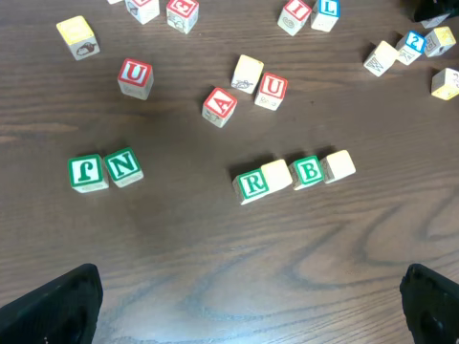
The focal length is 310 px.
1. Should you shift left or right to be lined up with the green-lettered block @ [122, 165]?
left
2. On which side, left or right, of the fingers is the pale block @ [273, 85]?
right
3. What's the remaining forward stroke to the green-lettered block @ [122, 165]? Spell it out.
two hundred sixteen millimetres
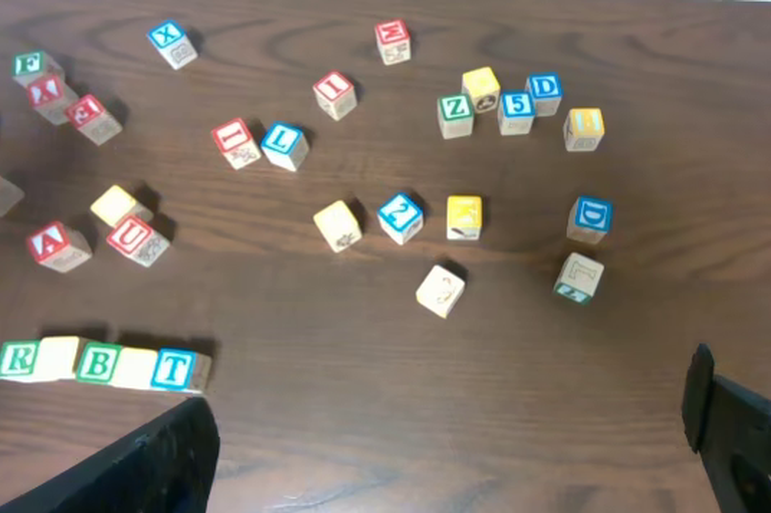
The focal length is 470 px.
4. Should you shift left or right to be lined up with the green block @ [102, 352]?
left
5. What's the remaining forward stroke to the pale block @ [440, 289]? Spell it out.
two hundred seventy-three millimetres
